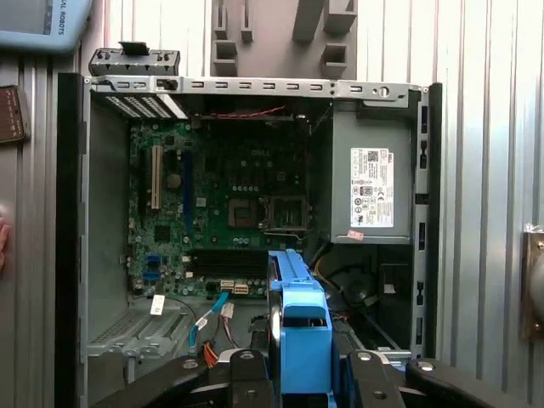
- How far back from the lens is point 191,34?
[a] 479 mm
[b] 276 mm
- a
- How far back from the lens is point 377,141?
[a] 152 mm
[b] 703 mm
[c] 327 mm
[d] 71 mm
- c
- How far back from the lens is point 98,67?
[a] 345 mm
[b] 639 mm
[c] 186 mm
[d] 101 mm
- a
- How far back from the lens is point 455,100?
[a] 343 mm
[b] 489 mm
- b
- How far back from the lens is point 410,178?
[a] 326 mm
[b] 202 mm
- a
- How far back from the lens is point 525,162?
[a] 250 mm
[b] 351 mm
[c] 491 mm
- c
